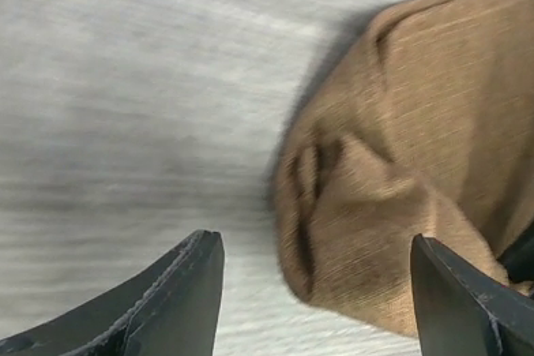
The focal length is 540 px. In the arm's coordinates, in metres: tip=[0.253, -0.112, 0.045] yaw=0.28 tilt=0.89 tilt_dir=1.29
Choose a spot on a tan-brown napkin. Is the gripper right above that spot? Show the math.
Tan-brown napkin: at (461, 109)
Going straight down, the gripper lands at: (261, 223)
Offset right in the image ≈ 0.090 m
Offset up in the image ≈ 0.035 m
Image right, in the arm's axes = (cos(yaw), sin(yaw)) = (cos(0.28), sin(0.28)) = (0.961, 0.276)
Image up, in the arm's axes = (-sin(yaw), cos(yaw)) = (-0.276, 0.961)
Move = offset right × image right + offset up × image up = 0.090 × (0.961, 0.276) + 0.035 × (-0.276, 0.961) = (0.077, 0.058) m
New position = tip + move = (0.253, -0.112) + (0.077, 0.058) = (0.330, -0.054) m
Length of the move = √(0.077² + 0.058²) = 0.096 m
Lined up (within 0.02 m)? 0.096 ≥ 0.02, so no
